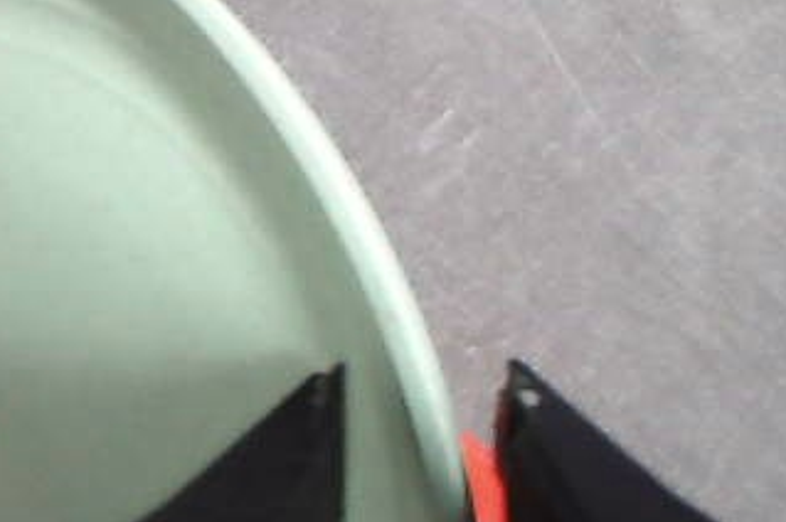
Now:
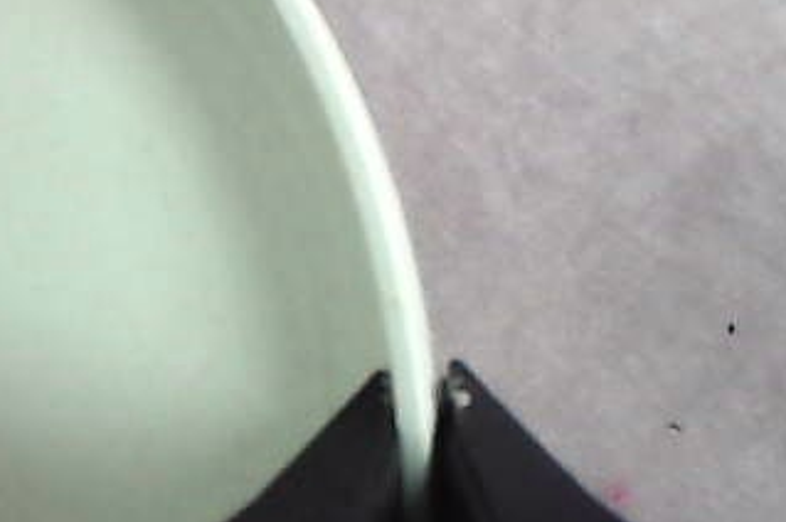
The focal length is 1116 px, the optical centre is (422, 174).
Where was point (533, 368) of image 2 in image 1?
[750, 199]
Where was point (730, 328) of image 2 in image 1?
out of view
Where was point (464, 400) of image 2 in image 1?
on the gripper
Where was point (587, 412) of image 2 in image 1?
out of view
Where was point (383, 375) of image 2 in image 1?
on the gripper
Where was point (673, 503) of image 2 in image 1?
out of view
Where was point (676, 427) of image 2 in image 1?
out of view
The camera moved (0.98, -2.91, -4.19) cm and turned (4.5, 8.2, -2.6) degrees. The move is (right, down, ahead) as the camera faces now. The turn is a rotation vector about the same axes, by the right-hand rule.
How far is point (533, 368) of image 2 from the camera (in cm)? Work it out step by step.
Match in image 1: (750, 199)
Lens distortion: small
With the camera's turn undone = (750, 199) rotated by (-4.5, -8.2, 2.6) degrees = (580, 296)
Disparity in y = 296 − 368 = -72 px
Pixels from centre = 296 − 174 = 122 px
Depth = (focal length × move down − pixels from centre × move ahead) / disparity = (1116 × (-2.91) − 122 × (-4.19)) / (-72) = (-3247.56 − (-511.18)) / (-72) = -2736.38 / (-72) = 38.0 cm
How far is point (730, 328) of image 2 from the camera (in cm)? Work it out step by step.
Match in image 1: out of view, so can't triangulate
Estimated depth ≈ 40.9 cm
